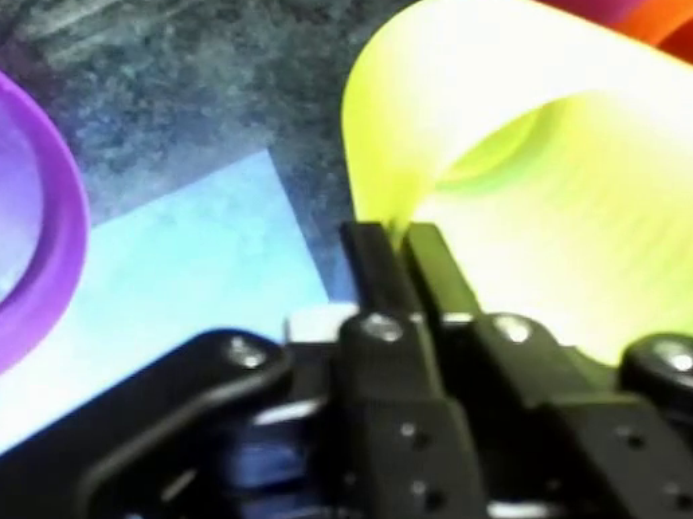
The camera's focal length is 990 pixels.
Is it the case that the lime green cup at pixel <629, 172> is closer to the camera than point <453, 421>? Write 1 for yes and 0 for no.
0
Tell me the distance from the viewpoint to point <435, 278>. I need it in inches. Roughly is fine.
~6 in
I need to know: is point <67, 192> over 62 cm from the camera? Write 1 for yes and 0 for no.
0
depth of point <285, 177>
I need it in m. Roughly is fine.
~0.41 m
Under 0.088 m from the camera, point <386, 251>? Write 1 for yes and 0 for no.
0
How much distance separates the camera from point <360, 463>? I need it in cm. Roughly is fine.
~10 cm
